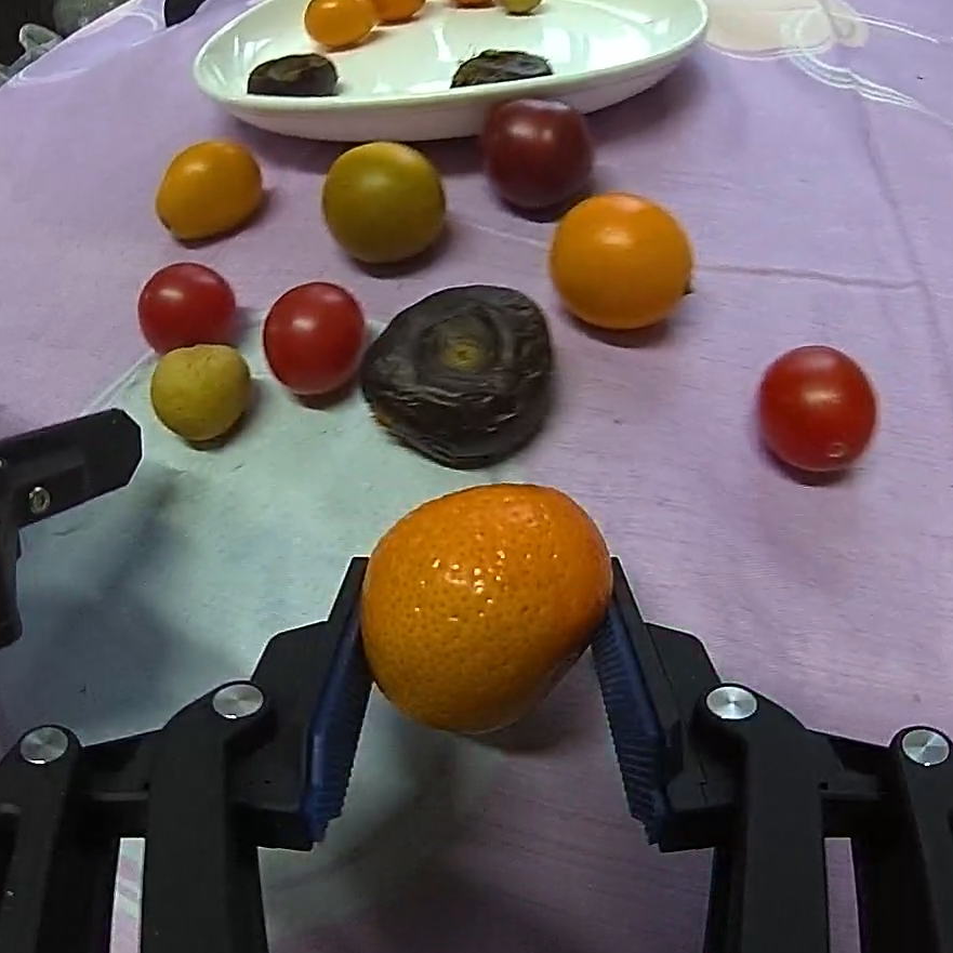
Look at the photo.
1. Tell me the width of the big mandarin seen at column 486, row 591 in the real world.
4.1 centimetres
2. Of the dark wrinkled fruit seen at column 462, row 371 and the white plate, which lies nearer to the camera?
the dark wrinkled fruit
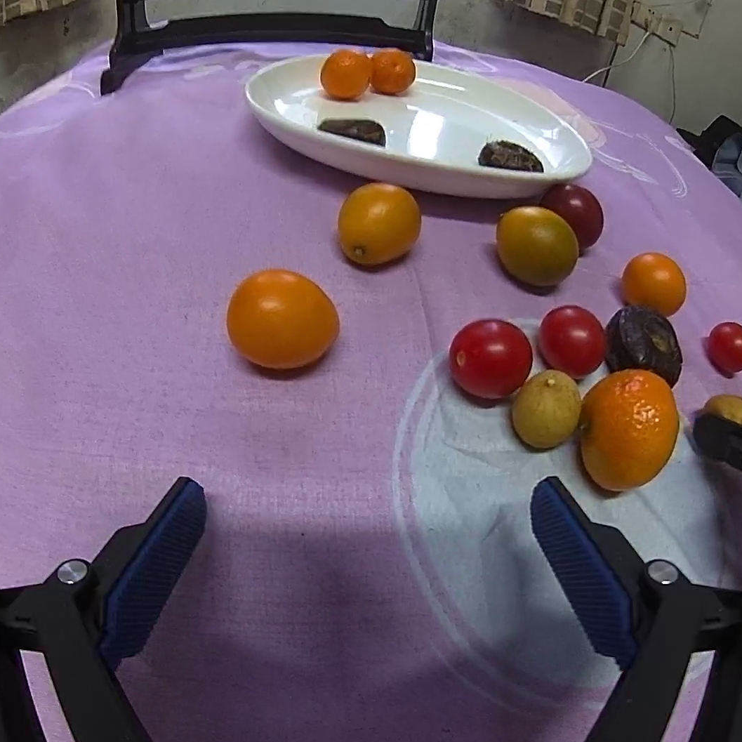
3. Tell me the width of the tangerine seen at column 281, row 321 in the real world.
3.8 centimetres
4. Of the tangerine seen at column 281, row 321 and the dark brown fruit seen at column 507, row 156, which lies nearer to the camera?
the tangerine
